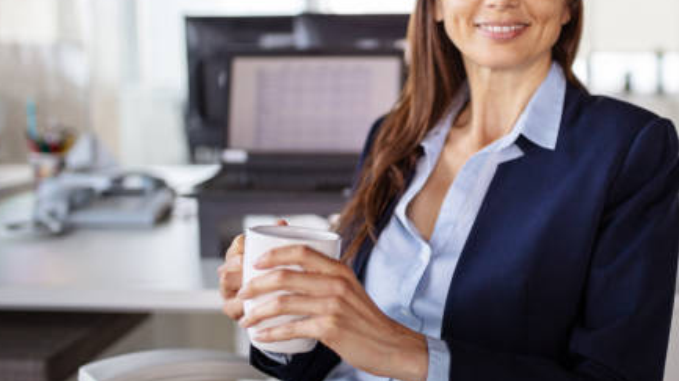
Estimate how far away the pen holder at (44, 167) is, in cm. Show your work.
Edge pixels: (29, 163), (63, 163)
Real span ≈ 10.2 cm
Apparent span = 63 - 29 = 34 px
Focal length ≈ 840 px
Distance from the camera = focal length * real span / apparent span = 840 * 10.2 / 34 = 252.0 cm
